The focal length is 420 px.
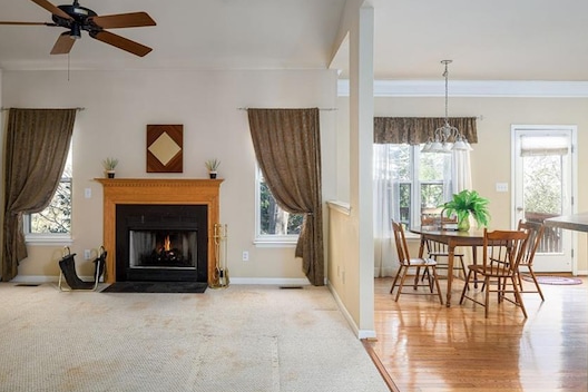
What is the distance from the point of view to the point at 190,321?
12.8 feet

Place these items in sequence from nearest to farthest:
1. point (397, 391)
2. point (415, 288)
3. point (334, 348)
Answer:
point (397, 391) < point (334, 348) < point (415, 288)

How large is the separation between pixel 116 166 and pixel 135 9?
1.94 meters

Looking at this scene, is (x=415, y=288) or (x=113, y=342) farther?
(x=415, y=288)

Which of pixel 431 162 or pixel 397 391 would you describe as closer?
pixel 397 391

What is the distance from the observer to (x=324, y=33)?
468cm

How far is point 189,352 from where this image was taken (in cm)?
317

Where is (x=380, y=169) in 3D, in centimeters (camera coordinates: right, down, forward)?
(119, -36, 578)

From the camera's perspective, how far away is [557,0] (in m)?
3.53

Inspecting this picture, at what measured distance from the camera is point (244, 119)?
5333 mm

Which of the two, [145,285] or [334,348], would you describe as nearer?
[334,348]

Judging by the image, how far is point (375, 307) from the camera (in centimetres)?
432

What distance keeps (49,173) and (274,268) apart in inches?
121

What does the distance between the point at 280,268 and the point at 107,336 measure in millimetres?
2337

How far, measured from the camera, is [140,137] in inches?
212

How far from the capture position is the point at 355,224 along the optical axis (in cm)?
361

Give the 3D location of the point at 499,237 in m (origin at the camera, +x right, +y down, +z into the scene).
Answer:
(1.99, 0.40, 4.04)

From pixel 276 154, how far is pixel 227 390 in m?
3.15

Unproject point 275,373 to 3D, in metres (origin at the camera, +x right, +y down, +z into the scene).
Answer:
(-0.12, 1.18, 2.82)

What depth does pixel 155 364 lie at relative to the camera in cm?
297

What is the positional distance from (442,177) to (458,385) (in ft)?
12.1

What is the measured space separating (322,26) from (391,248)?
304 centimetres

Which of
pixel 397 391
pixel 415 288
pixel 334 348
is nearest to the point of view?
pixel 397 391
